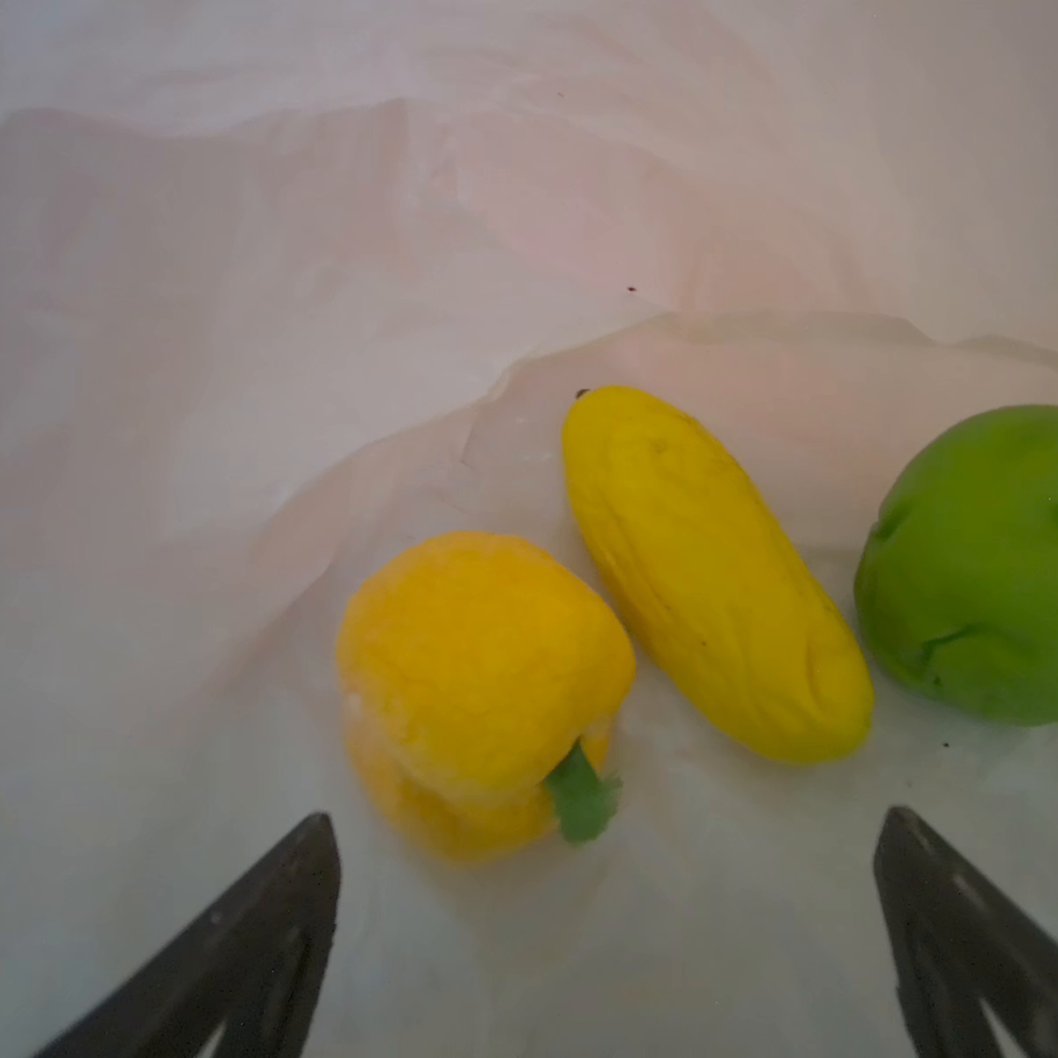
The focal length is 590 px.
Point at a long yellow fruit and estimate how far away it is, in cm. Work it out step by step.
Position in the image: (711, 577)
Edge pixels: (584, 396), (829, 761)
Size in pixels = sqrt((829 - 584)^2 + (761 - 396)^2) = 440 px
Actual size ≈ 11.5 cm
Depth = focal length * actual size / size in pixels = 590 * 11.5 / 440 = 15.4 cm
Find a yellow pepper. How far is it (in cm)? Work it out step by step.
Position in the image: (474, 676)
Edge pixels: (376, 807), (570, 572)
Size in pixels = sqrt((570 - 376)^2 + (807 - 572)^2) = 305 px
Actual size ≈ 6.7 cm
Depth = focal length * actual size / size in pixels = 590 * 6.7 / 305 = 13.0 cm
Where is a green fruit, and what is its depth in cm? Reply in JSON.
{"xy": [1051, 567], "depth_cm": 12.6}
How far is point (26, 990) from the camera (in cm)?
13.4
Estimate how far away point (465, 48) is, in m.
0.347
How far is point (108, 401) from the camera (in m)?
0.247
